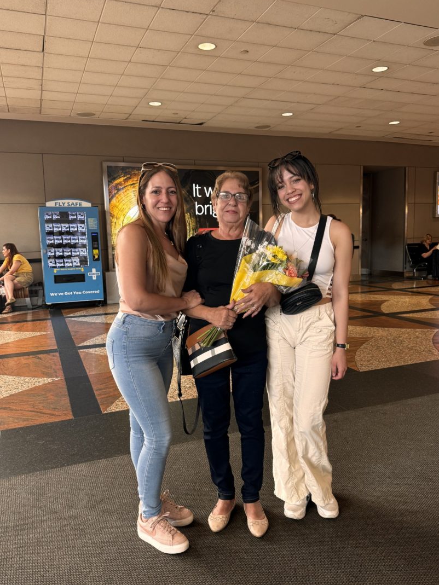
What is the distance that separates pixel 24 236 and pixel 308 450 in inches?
327

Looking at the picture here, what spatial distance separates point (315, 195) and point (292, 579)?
5.04ft

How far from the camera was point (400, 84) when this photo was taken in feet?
23.1

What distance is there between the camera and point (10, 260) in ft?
27.1

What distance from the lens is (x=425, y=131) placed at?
10.6 m

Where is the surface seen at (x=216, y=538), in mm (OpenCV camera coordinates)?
(-13, 1071, 1930)

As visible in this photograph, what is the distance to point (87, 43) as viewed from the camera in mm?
5179

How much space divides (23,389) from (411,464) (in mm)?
3157

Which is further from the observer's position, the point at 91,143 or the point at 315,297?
the point at 91,143

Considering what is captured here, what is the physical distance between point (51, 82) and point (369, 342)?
18.9ft

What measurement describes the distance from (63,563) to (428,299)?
26.3 ft

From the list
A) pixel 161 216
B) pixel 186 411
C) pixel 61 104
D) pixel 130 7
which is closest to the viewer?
pixel 161 216

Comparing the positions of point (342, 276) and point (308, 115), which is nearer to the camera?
point (342, 276)

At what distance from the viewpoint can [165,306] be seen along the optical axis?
168 cm

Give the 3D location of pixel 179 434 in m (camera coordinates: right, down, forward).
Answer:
(-0.26, 0.94, 2.95)

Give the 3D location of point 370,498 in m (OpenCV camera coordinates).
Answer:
(0.75, 1.01, 2.19)

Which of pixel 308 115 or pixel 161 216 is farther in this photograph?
pixel 308 115

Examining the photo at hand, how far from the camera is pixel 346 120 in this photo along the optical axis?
30.6ft

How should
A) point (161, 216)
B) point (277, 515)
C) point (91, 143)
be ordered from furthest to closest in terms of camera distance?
point (91, 143)
point (277, 515)
point (161, 216)

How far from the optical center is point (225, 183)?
180 cm

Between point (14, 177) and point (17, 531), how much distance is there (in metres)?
8.00

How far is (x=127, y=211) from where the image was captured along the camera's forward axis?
31.1 feet

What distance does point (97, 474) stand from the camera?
8.04ft
